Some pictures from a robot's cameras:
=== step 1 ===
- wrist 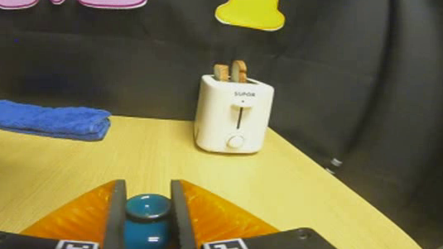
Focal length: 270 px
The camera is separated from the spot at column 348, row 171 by 27.1 in.
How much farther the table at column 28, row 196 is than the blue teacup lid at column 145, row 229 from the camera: 5.2 in.
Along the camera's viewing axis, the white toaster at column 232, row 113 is 18.1 in out.
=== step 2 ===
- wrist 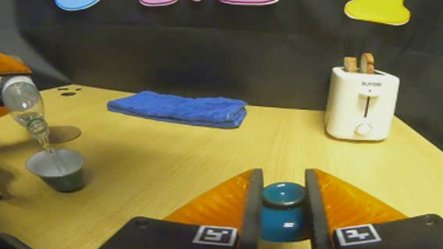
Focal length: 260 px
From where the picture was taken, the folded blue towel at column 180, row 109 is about 22.9 in away.
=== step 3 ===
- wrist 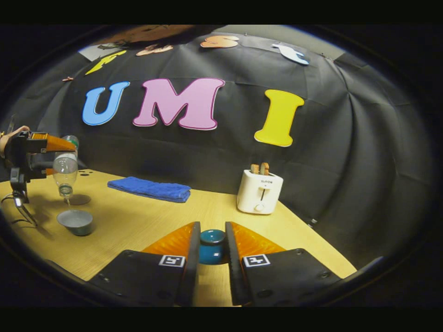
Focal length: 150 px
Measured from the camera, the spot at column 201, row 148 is 24.1 in away.
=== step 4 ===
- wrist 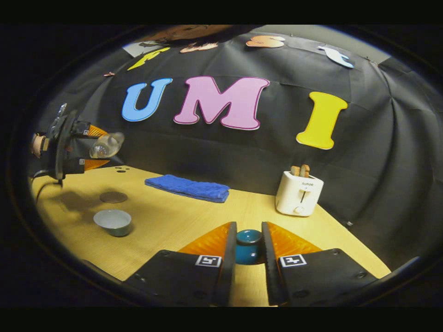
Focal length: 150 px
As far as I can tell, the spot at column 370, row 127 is 14.5 in from the camera.
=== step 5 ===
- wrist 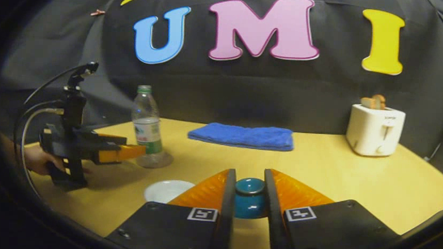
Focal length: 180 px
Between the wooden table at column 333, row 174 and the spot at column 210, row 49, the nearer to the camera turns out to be the wooden table at column 333, row 174.
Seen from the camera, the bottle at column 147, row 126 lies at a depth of 13.8 in.
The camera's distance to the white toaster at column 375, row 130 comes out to 11.7 in.
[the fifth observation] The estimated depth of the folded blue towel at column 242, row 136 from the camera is 21.2 in.
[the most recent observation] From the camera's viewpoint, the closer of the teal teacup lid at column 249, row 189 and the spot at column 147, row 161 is the teal teacup lid at column 249, row 189.
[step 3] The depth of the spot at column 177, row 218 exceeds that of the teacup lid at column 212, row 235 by 9.5 in.
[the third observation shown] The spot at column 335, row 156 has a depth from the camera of 21.3 in.
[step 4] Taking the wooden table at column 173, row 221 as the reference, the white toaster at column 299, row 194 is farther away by 2.3 in.
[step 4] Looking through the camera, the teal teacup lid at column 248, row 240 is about 4.4 in away.
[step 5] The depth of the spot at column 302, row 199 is 3.4 in.
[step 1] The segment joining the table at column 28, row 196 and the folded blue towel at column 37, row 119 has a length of 11.0 in.
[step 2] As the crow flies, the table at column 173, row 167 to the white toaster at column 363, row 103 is 13.5 in.
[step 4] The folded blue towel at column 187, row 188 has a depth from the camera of 21.9 in.
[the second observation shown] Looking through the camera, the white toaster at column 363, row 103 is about 15.2 in away.
